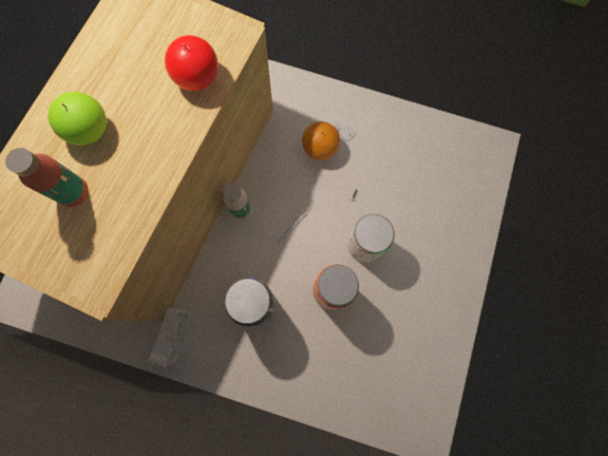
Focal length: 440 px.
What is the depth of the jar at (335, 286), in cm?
71.4
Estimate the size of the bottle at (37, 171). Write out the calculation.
Real size ≈ 11.8 cm
Edge pixels: (6, 156), (86, 196)
Apparent size = √((86 − 6)² + (196 − 156)²) = 89 px
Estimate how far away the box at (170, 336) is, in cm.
73.8
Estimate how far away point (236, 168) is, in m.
0.852
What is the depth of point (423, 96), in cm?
189.0
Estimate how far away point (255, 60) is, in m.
0.690
